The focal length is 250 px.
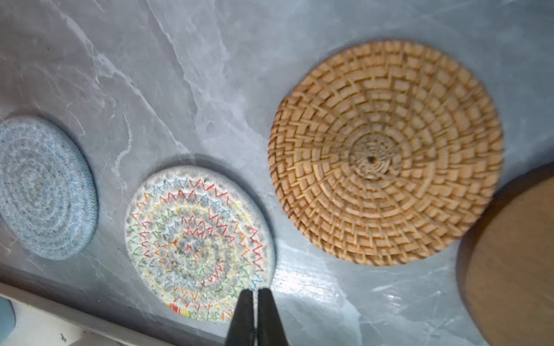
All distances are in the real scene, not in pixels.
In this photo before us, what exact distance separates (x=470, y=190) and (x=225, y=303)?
0.154 metres

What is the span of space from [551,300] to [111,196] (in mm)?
252

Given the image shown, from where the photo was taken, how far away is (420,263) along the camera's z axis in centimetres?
14.5

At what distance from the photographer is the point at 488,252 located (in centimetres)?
12.6

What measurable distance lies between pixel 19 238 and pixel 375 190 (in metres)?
0.276

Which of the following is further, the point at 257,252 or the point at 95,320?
the point at 95,320

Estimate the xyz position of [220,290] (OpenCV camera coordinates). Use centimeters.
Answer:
(-3.9, 7.3, 17.0)

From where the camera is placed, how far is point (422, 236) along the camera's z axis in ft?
0.441

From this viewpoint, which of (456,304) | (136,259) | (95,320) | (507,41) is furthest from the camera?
(95,320)

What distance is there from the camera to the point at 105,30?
0.474 feet

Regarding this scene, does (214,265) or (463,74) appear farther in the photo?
(214,265)

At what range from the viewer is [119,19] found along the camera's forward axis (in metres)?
0.141

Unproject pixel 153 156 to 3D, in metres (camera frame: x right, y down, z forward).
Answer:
(-0.082, -0.011, 0.161)

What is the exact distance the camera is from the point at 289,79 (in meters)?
0.133

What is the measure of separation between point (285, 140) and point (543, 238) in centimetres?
12.1

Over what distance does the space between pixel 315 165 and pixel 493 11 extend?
0.098m

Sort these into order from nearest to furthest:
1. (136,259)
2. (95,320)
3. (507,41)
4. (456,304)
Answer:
(507,41) < (456,304) < (136,259) < (95,320)

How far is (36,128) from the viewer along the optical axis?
0.165 meters

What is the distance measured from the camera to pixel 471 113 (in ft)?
0.386

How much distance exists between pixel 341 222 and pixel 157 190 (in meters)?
0.114

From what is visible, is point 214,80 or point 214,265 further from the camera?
point 214,265

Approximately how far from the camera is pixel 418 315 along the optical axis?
152 mm

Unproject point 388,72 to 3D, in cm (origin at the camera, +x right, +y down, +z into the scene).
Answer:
(5.1, -4.4, 11.9)
